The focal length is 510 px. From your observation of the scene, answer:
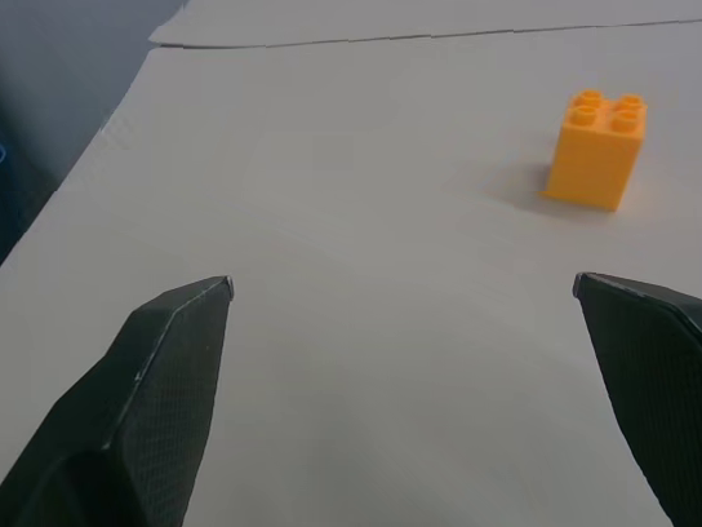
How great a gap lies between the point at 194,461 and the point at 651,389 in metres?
0.070

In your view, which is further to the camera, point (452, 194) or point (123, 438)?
point (452, 194)

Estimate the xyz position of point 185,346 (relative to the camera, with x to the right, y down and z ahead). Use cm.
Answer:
(-2.5, 1.2, 7.5)

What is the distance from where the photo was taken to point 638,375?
0.080m

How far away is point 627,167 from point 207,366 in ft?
0.593

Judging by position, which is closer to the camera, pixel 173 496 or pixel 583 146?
pixel 173 496

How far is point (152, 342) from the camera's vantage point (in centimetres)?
6.7

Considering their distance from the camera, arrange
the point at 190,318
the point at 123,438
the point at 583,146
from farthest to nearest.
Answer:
the point at 583,146 → the point at 190,318 → the point at 123,438

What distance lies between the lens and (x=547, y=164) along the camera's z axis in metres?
0.227

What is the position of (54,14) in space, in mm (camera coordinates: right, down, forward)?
(-495, -416, 831)

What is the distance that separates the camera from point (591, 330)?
0.096m

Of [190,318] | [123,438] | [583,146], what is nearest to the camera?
[123,438]

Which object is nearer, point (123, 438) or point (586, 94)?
point (123, 438)

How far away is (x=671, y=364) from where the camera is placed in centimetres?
7.2

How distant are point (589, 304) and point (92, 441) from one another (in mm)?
86

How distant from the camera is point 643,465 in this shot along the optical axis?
0.078 m

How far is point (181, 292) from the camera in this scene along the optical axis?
0.283 feet

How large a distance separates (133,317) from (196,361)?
0.012 meters

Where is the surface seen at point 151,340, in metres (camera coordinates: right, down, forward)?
(-0.027, 0.010, 0.068)

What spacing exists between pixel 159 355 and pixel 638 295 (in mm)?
73

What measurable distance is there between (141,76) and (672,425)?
0.353m

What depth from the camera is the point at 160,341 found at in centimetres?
6.8

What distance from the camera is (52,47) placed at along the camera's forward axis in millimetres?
860
